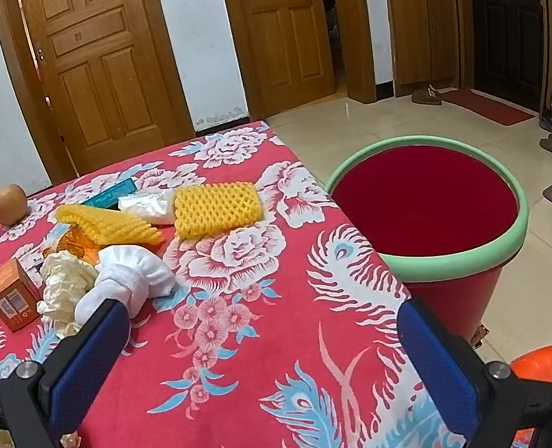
**Point to the table, then give the depth in m.**
(261,344), 0.20 metres

**Estimate how far from the lens the orange box at (14,300) is.**
0.22 metres

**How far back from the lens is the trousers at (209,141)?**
not in this picture

